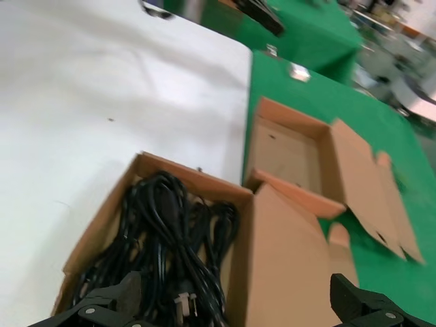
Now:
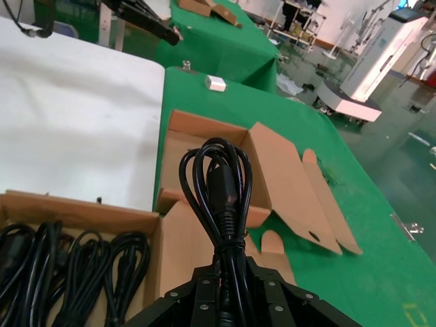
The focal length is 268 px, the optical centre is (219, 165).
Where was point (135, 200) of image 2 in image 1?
[227, 175]
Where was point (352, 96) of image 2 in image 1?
[432, 96]
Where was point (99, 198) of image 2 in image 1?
[199, 168]
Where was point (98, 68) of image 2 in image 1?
[195, 47]
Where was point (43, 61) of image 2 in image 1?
[151, 36]
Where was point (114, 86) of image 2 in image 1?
[209, 66]
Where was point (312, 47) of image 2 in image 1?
[397, 35]
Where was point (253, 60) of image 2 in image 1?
[334, 49]
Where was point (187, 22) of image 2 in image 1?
[274, 2]
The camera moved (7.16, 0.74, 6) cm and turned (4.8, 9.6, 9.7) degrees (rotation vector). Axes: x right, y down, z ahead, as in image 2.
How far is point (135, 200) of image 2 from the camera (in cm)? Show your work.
Same point in image 1: (227, 175)
Lens distortion: small
With the camera's turn undone = (227, 175) rotated by (-4.8, -9.6, -9.7) degrees = (185, 200)
Shift in x = 185 - 135 = 50 px
Pixels from centre = 185 - 219 = -34 px
Depth = (focal length · move right - pixels from centre · move ahead) / shift = (268 · 7.16 - (-34) · 6) / 50 = (1918.88 - (-204)) / 50 = 2122.88 / 50 = 42.5 cm
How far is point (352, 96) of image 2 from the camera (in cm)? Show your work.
Same point in image 1: (432, 96)
Lens distortion: small
With the camera's turn undone = (432, 96) rotated by (-4.8, -9.6, -9.7) degrees = (353, 98)
Shift in y = 98 - 96 = 2 px, too small to triangulate
Depth by eye ≈ 304.7 cm
